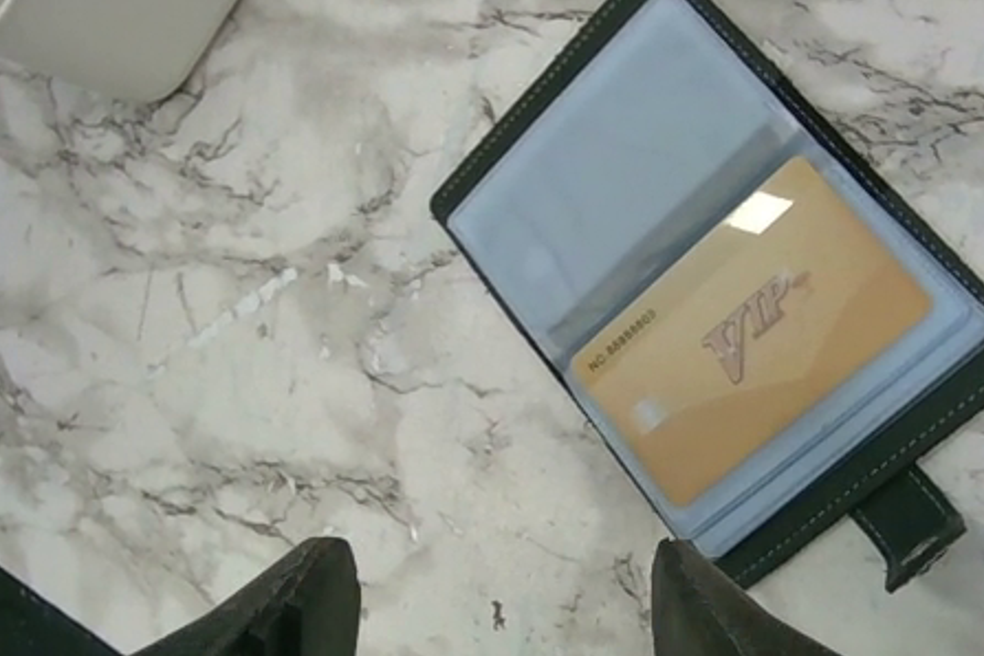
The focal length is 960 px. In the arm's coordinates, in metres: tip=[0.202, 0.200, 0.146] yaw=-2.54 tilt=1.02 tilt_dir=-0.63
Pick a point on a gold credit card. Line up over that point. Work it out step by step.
Gold credit card: at (784, 300)
Spot straight below the gripper: (733, 528)
Offset right in the image ~ 0.017 m
Offset up in the image ~ 0.060 m
Image right, in the arm's axes = (cos(yaw), sin(yaw)) = (cos(-2.54), sin(-2.54)) = (-0.824, -0.566)
Image up, in the arm's axes = (-sin(yaw), cos(yaw)) = (0.566, -0.824)
Move = offset right * image right + offset up * image up = 0.017 * (-0.824, -0.566) + 0.060 * (0.566, -0.824) = (0.020, -0.059) m
New position = tip + move = (0.202, 0.200) + (0.020, -0.059) = (0.222, 0.141) m
Distance to move = sqrt(0.020**2 + (-0.059)**2) = 0.062 m
Lined up before moving (within 0.02 m)? 0.062 >= 0.02, so no
